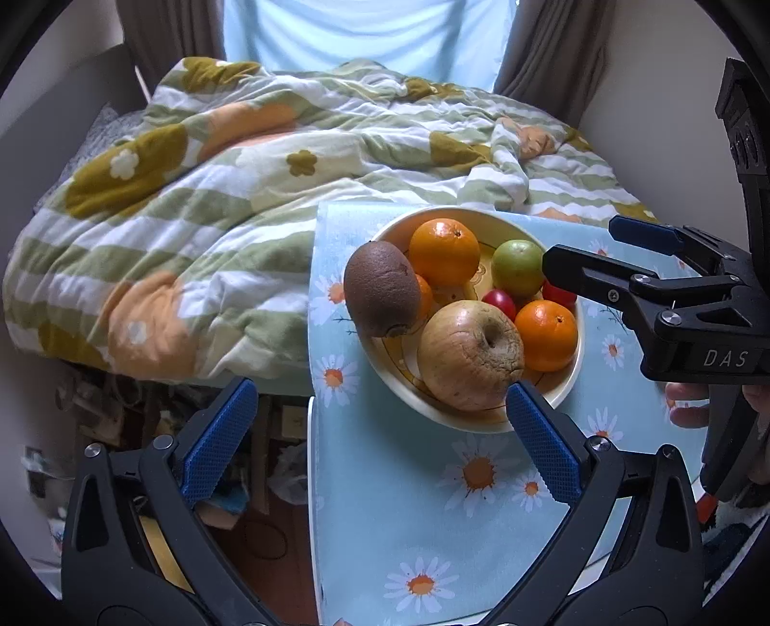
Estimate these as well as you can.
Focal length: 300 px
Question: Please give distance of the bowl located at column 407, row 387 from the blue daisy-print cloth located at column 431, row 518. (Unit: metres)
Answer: 0.100

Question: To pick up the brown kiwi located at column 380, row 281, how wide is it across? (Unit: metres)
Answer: 0.045

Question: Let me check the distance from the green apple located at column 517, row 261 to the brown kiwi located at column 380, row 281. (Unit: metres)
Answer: 0.120

